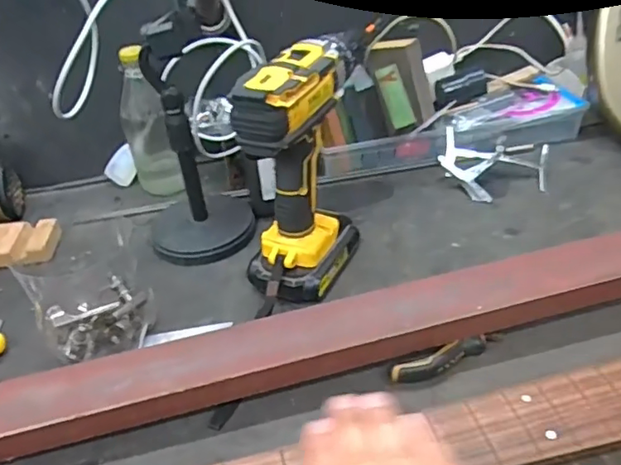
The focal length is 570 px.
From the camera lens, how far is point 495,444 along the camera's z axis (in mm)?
352

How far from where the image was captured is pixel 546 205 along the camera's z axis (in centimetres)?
61.8

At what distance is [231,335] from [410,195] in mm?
302

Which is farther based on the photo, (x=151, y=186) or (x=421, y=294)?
(x=151, y=186)

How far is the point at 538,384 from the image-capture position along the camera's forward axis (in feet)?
1.277

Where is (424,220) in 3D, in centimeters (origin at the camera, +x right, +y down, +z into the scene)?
(12.2, -1.3, 61.0)

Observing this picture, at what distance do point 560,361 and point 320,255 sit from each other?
0.704ft

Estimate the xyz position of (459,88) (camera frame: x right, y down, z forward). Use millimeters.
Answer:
(190, -184, 724)

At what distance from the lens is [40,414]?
0.401 m

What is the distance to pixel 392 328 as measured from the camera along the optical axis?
43.2cm

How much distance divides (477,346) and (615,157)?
1.247 feet

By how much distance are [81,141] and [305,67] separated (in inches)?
14.69

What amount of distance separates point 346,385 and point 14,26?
20.26 inches

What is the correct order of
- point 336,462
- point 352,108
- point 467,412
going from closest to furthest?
point 336,462, point 467,412, point 352,108

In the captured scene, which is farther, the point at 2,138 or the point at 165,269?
the point at 2,138

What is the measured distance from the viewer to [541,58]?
777mm

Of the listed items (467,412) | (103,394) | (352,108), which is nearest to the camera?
(467,412)

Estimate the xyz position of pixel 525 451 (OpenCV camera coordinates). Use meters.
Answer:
(0.131, 0.134, 0.348)

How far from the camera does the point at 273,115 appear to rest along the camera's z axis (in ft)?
1.353

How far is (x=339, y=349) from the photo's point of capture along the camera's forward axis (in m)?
0.426

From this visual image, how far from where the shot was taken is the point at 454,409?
0.374 m

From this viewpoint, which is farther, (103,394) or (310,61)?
(310,61)

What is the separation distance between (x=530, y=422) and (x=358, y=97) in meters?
0.408
